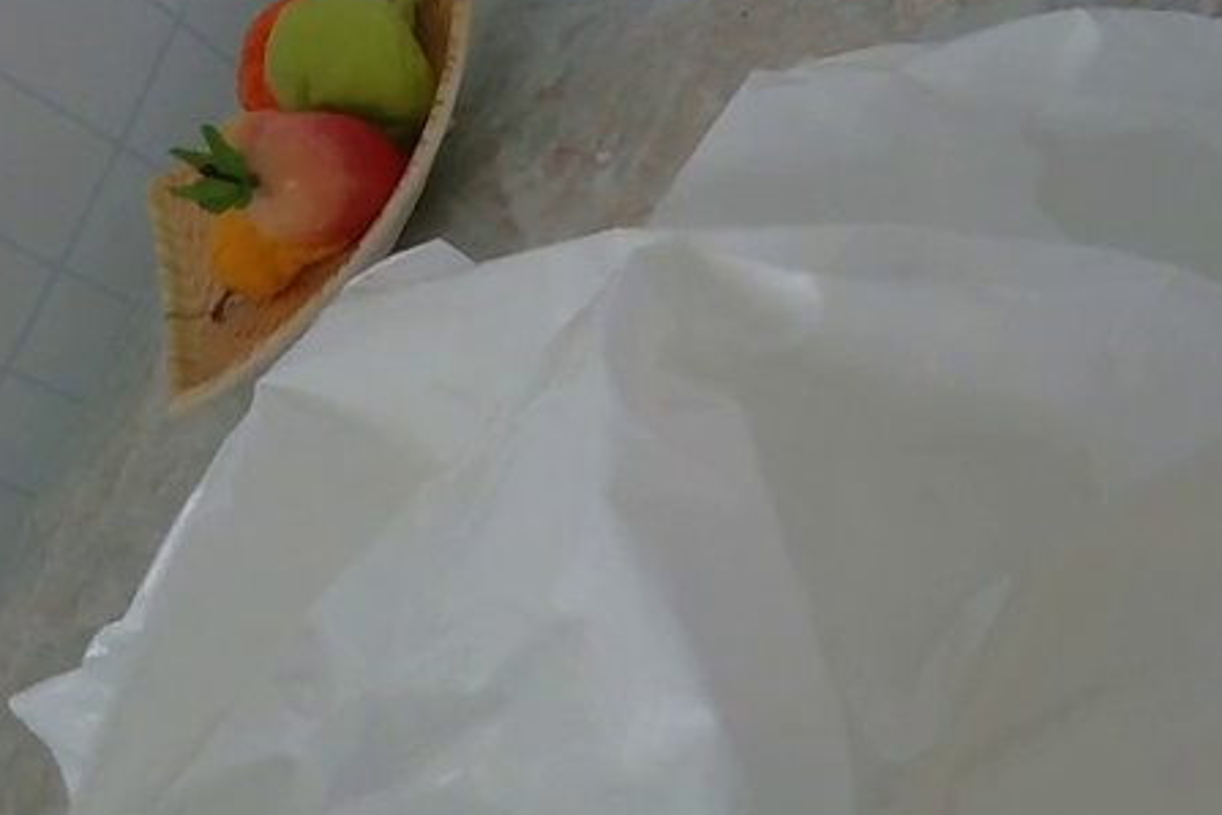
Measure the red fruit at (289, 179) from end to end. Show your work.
True size: about 7.3 cm
Edges: (200, 179), (399, 179)
Apparent size = 399 - 200 = 199 px
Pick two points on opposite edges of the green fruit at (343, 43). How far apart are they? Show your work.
True size: about 6.1 cm
Edges: (274, 28), (428, 62)
Apparent size = sqrt((428 - 274)^2 + (62 - 28)^2) = 158 px
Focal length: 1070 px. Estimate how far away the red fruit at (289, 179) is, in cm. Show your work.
Distance from the camera = focal length * true size / apparent size = 1070 * 7.3 / 199 = 39.3 cm
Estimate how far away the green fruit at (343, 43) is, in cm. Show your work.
Distance from the camera = focal length * true size / apparent size = 1070 * 6.1 / 158 = 41.3 cm
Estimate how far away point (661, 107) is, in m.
0.405
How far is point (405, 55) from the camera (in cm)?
42.0
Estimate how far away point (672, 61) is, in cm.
41.0
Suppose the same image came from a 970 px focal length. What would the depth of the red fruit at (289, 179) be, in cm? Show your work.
Distance from the camera = focal length * true size / apparent size = 970 * 7.3 / 199 = 35.6 cm
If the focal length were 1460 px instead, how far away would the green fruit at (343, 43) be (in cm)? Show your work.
Distance from the camera = focal length * true size / apparent size = 1460 * 6.1 / 158 = 56.4 cm
